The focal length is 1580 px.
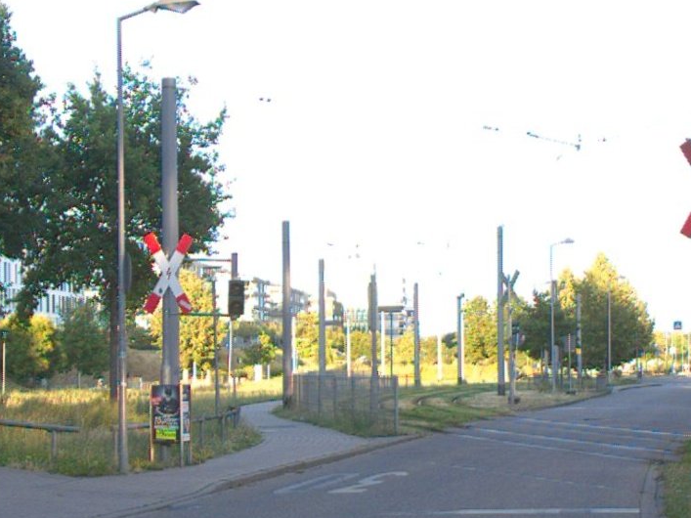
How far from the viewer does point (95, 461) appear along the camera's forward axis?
2595 centimetres

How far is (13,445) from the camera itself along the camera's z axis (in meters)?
27.4

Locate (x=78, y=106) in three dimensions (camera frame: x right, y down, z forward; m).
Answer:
(-7.77, -4.22, 46.17)

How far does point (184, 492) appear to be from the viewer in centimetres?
2203

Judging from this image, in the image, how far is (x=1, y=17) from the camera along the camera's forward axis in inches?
1381

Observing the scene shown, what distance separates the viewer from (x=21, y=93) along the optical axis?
1327 inches

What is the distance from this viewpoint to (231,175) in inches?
1932

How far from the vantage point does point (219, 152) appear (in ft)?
157

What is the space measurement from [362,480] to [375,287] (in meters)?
15.7

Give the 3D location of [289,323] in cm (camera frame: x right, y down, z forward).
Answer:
(-197, 215, 5540)

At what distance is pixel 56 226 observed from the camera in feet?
154

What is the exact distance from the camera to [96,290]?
45256 millimetres

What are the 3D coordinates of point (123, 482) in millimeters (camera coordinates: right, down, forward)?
(-3290, 3157, 23279)

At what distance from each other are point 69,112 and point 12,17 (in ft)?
46.2
